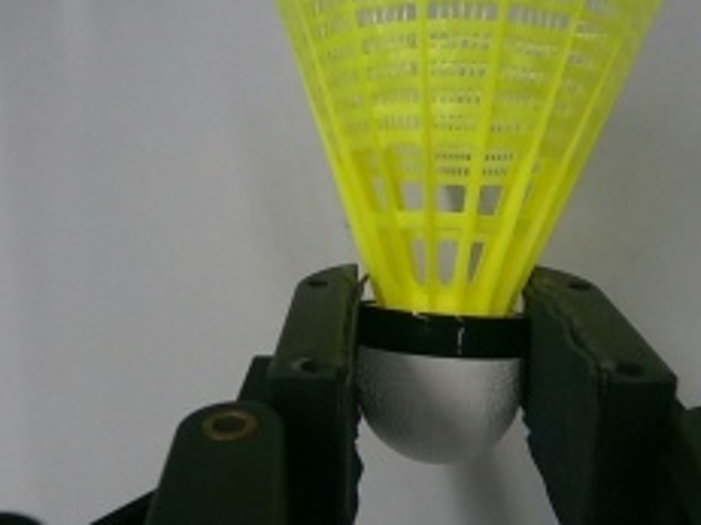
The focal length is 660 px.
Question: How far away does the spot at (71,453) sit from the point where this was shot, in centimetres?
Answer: Its depth is about 15.3 cm.

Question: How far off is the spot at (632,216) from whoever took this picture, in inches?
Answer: I'd estimate 5.7 in.

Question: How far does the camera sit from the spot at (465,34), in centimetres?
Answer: I'd say 7.8 cm.

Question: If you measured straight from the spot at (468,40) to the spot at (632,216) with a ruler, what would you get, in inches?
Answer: approx 3.3 in

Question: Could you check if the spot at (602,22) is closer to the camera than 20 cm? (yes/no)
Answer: Yes.

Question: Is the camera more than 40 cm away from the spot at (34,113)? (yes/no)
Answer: No.

